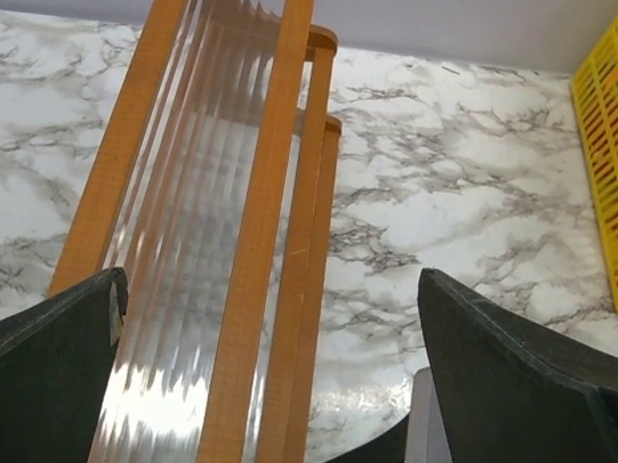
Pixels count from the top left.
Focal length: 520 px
1. Would the surface at [366, 300] be more than 100 centimeters from the camera in this shot? Reply YES or NO.
NO
2. dist the surface at [609, 261] to the surface at [365, 410]? Round it. Reply in plain English.
I get 38 centimeters.
3. Find the distance between the surface at [8, 302] and the camera. Round it. Reply in plain English.
51 centimeters, roughly.
4. How much distance separates the camera from the surface at [365, 410]? Round it. Reply in plain English.
I'd estimate 55 centimeters.
5. is the surface at [602, 264] more distant from the lens than the surface at [144, 135]
Reply YES or NO.
YES
6. How much distance separates the camera from the surface at [195, 429]? Round it. Reply in plain English.
I'd estimate 25 centimeters.
7. the depth at the surface at [609, 261]? Round it. Reply in plain English.
About 67 centimeters.
